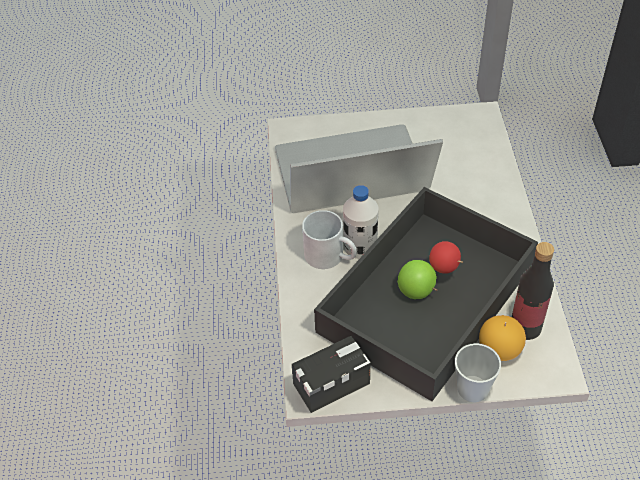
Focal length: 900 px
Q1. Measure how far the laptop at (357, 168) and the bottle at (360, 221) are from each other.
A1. 0.12 m

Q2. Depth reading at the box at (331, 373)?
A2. 1.58 m

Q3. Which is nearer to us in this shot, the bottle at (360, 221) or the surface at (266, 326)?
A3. the bottle at (360, 221)

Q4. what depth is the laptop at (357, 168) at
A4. 1.80 m

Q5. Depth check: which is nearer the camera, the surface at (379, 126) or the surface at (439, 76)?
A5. the surface at (379, 126)

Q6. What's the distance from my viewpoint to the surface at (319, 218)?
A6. 1.82 m

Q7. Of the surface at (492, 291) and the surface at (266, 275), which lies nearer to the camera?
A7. the surface at (492, 291)

